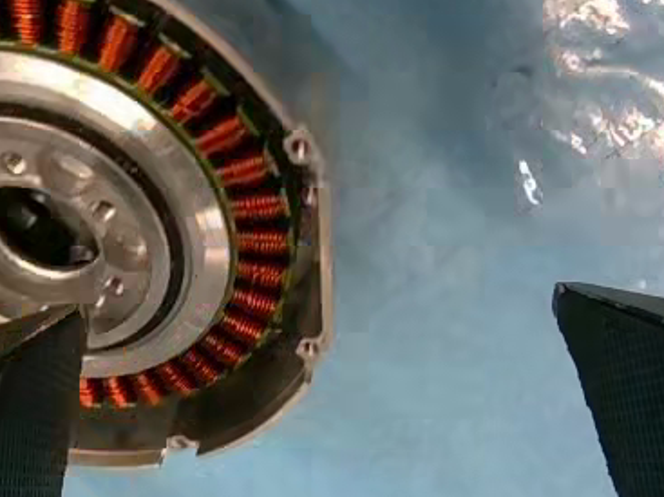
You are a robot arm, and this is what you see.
I'd like the distance from the camera to the spot at (136,318).
=> It's roughly 0.122 metres from the lens.
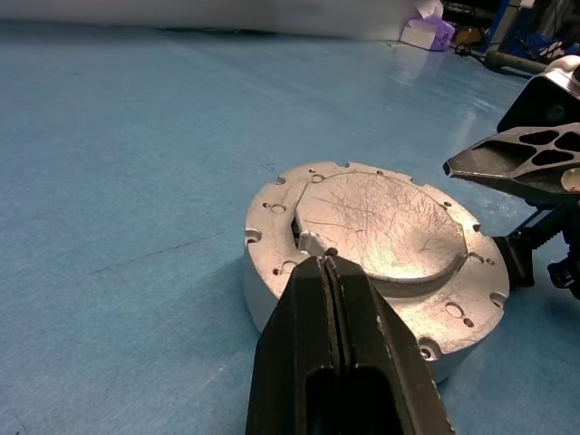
I'd like the distance from the camera to the spot at (78,397).
=> It's roughly 0.100 metres from the lens.
